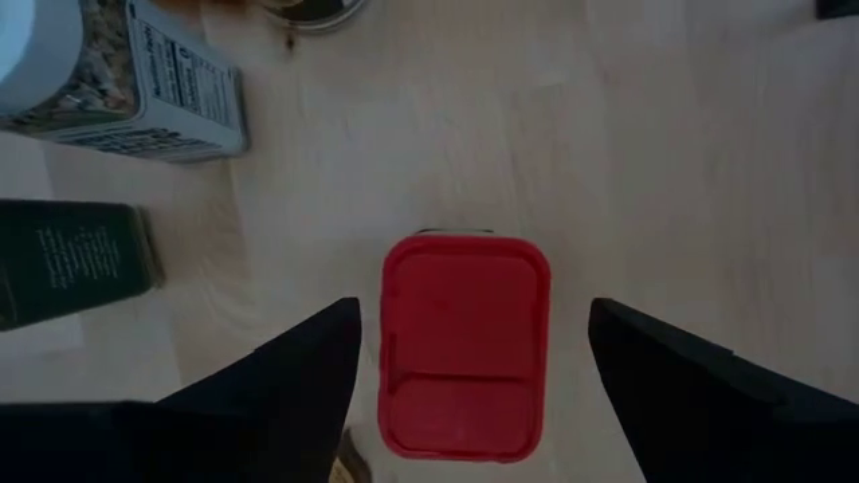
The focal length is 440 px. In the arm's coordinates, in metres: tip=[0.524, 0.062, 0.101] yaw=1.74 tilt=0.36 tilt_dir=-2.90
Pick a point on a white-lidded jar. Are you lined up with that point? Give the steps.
White-lidded jar: pixel (117, 85)
Where the gripper would land: (469, 306)
Error right in the picture ≈ -0.097 m
Error up in the picture ≈ 0.062 m
Picture right, in the arm's axes = (cos(yaw), sin(yaw)) = (cos(1.74), sin(1.74)) = (-0.168, 0.986)
Picture up, in the arm's axes = (-sin(yaw), cos(yaw)) = (-0.986, -0.168)
Move = error right × picture right + error up × picture up = -0.097 × (-0.168, 0.986) + 0.062 × (-0.986, -0.168) = (-0.045, -0.106) m
New position = tip + move = (0.524, 0.062) + (-0.045, -0.106) = (0.479, -0.044) m
Distance to move = √((-0.045)² + (-0.106)²) = 0.115 m
Lined up (within 0.02 m)? 0.115 ≥ 0.02, so no
